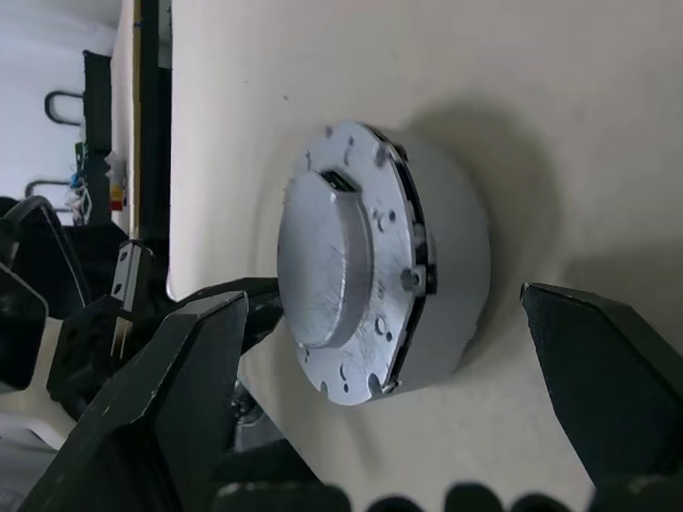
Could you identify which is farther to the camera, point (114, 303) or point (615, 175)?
point (114, 303)

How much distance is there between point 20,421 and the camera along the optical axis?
0.158 metres

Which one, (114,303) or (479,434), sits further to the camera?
(114,303)

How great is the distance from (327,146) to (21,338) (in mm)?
132

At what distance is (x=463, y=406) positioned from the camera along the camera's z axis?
0.127 meters

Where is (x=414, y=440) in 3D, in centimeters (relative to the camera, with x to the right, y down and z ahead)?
(2.7, 6.4, 14.8)

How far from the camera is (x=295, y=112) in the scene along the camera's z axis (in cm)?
23.2

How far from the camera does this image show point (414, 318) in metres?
0.105

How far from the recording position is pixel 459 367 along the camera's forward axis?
12.8 centimetres

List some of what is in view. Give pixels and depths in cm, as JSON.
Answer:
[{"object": "motor housing", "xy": [453, 268], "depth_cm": 10.5}]

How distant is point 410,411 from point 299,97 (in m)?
0.169

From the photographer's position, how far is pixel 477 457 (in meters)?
0.124

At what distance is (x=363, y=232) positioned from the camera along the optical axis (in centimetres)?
10.9

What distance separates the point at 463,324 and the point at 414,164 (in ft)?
0.147

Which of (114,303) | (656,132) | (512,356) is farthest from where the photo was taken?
(114,303)

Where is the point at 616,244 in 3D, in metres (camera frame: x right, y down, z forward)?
(0.062, -0.003, 0.092)

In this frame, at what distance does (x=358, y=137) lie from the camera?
0.115 metres

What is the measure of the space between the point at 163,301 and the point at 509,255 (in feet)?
0.486
